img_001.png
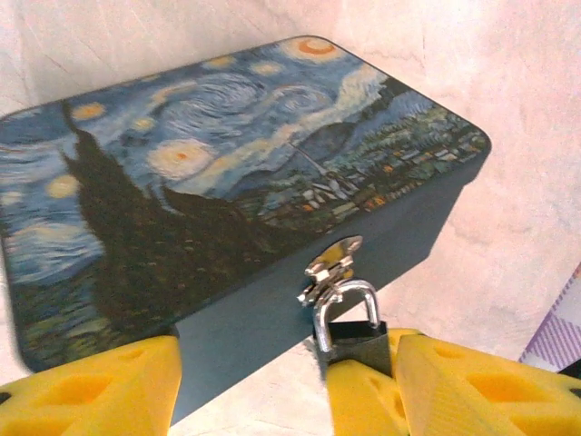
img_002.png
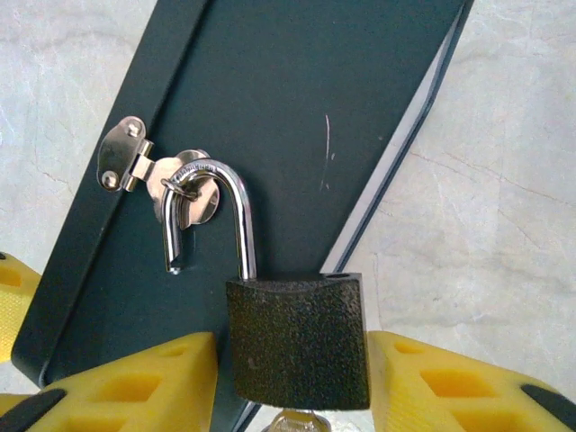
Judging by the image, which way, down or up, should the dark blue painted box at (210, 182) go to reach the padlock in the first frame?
down
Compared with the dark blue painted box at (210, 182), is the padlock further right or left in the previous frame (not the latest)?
right
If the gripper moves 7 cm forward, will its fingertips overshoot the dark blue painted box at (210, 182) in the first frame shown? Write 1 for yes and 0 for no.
1
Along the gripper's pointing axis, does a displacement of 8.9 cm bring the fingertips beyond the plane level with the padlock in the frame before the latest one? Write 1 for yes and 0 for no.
1
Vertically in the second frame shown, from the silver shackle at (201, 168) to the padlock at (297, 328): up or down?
down
